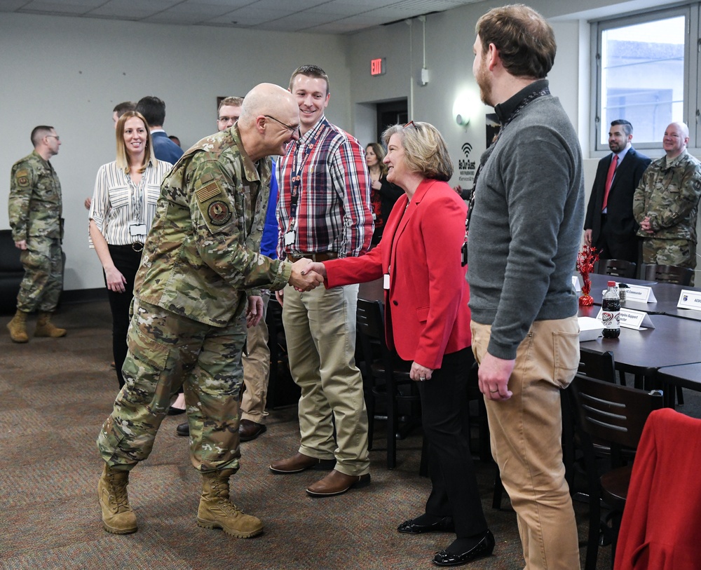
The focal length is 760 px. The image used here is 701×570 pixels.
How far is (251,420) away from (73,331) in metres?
3.85

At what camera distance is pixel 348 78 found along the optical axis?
36.1 ft

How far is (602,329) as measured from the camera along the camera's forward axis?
3078mm

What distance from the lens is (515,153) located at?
1795 mm

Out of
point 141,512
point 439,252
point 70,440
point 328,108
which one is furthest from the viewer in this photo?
point 328,108

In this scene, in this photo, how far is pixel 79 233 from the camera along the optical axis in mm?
9352

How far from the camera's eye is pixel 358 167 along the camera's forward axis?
3.29 m

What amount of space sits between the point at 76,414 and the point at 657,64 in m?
6.07

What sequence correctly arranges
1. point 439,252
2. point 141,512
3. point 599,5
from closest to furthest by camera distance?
point 439,252, point 141,512, point 599,5

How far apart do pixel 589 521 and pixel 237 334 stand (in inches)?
58.2

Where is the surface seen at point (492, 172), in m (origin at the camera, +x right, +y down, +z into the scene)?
(0.35, -0.28, 1.88)

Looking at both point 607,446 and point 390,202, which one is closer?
point 607,446

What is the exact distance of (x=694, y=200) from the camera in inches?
243

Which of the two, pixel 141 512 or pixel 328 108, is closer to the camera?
pixel 141 512

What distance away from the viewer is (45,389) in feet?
17.1

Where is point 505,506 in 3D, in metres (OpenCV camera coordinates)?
(0.64, 0.92, 3.13)

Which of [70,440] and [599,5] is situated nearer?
[70,440]

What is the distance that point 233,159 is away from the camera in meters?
2.62

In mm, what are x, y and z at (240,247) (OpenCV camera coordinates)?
(-380, -128, 2600)

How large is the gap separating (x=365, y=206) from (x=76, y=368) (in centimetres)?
348

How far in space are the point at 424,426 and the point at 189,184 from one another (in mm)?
1183

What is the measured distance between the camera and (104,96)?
933 cm

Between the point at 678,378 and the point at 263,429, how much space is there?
8.08 ft
